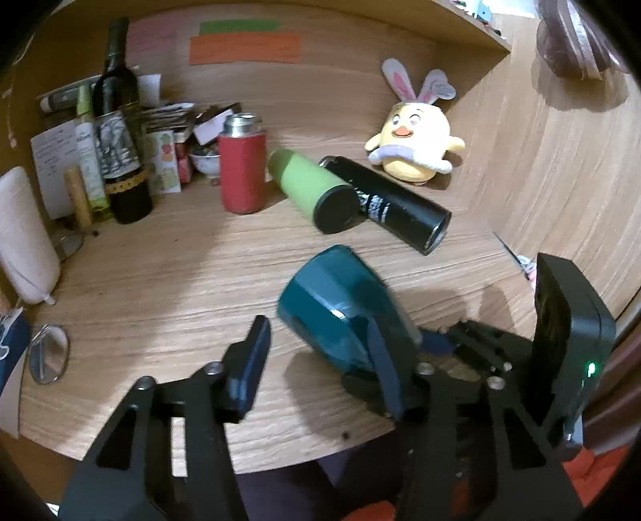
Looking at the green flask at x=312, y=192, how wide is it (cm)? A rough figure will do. 6 cm
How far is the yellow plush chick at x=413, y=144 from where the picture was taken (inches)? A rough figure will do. 16 in
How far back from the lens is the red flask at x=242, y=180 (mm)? 283 mm
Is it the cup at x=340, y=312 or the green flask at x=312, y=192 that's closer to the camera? The cup
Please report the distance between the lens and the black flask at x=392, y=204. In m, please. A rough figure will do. 0.29 m
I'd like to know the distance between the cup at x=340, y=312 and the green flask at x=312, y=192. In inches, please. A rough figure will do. 7 in
